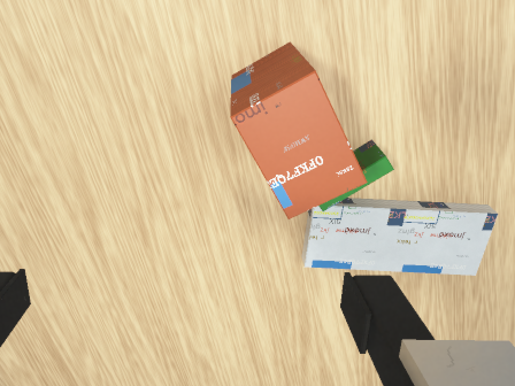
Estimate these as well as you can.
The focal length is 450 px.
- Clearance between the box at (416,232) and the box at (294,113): 5.1 cm
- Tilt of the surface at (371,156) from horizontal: 89°
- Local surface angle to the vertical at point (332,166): 90°
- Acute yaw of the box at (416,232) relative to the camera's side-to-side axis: 4°
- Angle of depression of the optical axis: 65°
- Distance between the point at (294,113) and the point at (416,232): 20.3 cm
